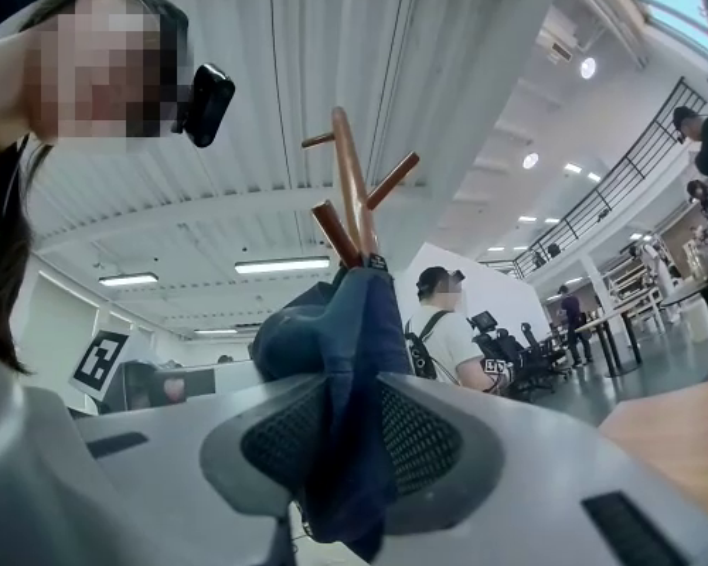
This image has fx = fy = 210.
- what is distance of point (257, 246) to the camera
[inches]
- 104.3 in
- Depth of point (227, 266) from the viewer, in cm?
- 293.5 cm
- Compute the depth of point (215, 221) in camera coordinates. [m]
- 2.093 m
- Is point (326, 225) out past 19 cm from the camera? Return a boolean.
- false
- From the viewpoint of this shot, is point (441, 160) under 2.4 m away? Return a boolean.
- true
